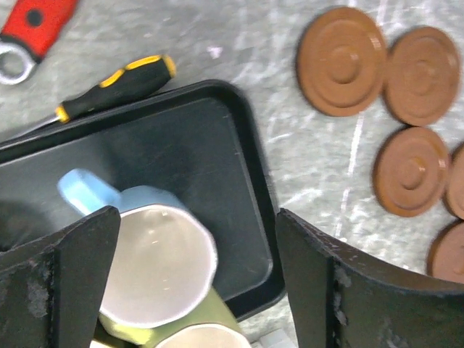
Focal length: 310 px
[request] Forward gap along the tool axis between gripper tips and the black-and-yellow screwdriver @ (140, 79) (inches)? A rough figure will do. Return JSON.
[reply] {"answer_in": 6}
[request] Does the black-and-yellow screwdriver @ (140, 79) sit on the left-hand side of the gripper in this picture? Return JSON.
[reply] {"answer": true}
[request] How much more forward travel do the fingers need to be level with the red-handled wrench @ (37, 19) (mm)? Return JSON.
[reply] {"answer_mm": 167}
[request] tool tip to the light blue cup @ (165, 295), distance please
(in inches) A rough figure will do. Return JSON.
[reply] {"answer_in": 4}
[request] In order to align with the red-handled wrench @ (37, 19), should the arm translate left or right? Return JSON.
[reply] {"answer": "left"}
